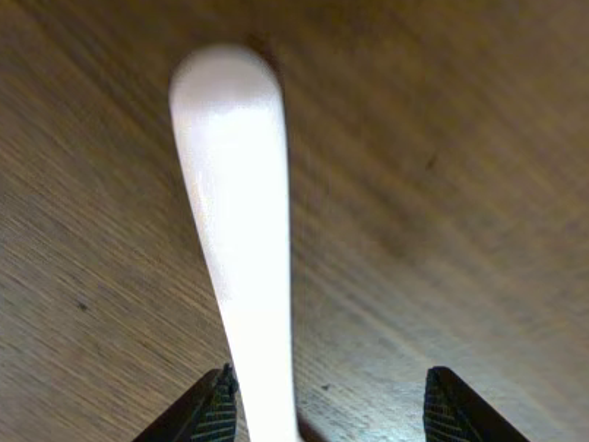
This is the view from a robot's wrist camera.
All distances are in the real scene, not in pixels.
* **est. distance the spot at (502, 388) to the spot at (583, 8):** 9.1 centimeters
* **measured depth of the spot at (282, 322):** 11.6 centimeters
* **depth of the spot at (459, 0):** 9.3 centimeters
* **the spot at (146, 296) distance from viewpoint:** 11.7 centimeters
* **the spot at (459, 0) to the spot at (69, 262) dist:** 10.4 centimeters
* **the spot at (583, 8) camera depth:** 9.1 centimeters
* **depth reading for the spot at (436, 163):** 10.2 centimeters
